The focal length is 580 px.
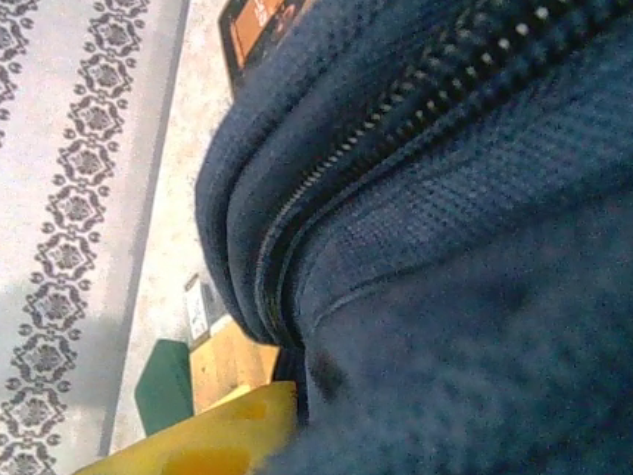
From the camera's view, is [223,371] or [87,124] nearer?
[223,371]

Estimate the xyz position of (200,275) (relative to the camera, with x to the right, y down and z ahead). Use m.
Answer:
(-0.103, 0.033, 0.518)

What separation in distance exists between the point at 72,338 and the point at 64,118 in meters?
0.269

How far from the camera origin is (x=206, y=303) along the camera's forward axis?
1.596ft

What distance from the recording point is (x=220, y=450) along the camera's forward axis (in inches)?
2.85

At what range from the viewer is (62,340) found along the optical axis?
0.688 metres

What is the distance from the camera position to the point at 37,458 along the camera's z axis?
66.5cm

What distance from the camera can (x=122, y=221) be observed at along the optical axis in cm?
74.0

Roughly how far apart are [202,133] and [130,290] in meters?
0.244

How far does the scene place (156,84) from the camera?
2.559ft

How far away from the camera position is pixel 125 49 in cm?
75.6

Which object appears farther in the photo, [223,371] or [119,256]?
[119,256]

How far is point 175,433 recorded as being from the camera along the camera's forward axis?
0.076 m

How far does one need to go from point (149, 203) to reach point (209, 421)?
718mm

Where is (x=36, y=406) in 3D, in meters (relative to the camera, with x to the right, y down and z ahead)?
(-0.319, 0.192, 0.665)

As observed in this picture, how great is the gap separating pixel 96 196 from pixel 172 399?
0.336m

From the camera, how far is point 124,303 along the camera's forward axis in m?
0.735

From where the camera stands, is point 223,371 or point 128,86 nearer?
point 223,371

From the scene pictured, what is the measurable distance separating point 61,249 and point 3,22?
278 mm

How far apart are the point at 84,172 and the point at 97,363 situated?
235 millimetres

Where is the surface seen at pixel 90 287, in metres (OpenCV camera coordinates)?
(-0.277, 0.061, 0.710)
